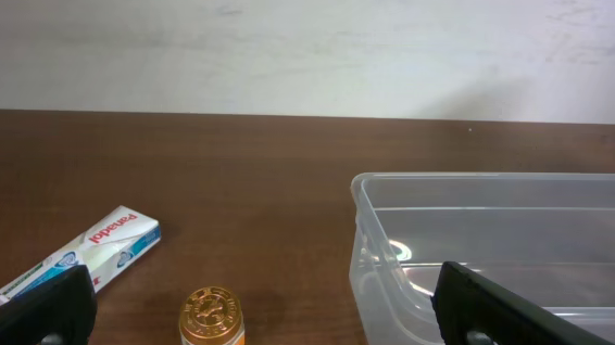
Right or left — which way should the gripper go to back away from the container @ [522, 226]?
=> left
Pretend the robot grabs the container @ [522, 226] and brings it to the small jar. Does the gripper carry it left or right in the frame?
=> left
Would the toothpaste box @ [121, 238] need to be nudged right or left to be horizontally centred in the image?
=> right
